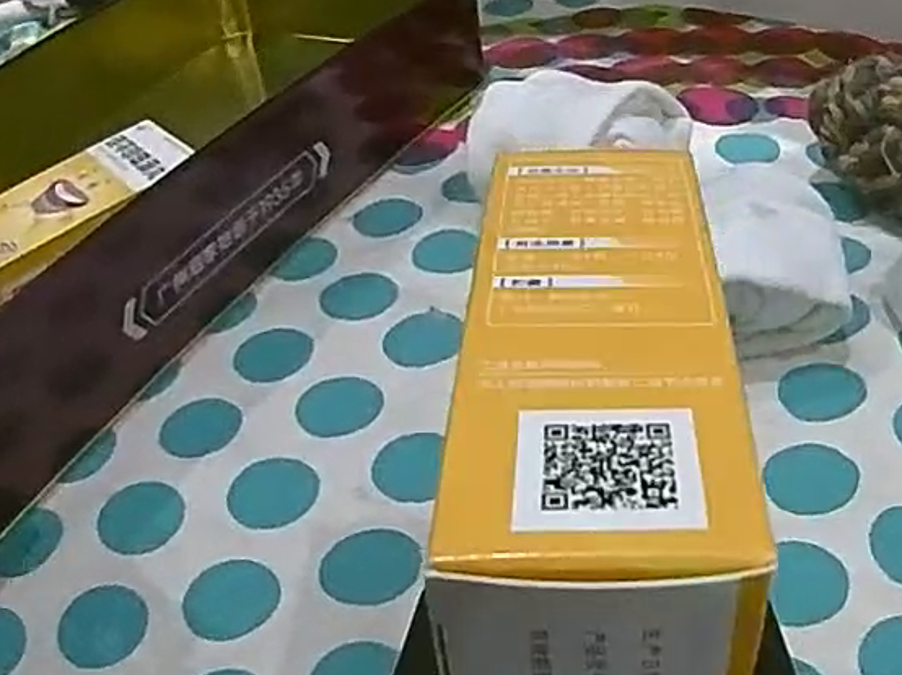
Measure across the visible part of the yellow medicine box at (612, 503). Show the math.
Physical span: about 2.9 cm
Edges: (438, 490), (765, 515)
Span in the image = sqrt((765 - 438)^2 + (515 - 490)^2) = 328 px
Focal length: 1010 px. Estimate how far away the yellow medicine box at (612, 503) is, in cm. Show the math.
Depth = focal length * physical span / span in the image = 1010 * 2.9 / 328 = 8.9 cm
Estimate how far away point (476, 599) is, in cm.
8.4
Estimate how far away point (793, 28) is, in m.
0.458
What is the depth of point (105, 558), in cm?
23.1
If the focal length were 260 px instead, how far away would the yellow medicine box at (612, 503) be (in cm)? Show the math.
Depth = focal length * physical span / span in the image = 260 * 2.9 / 328 = 2.3 cm
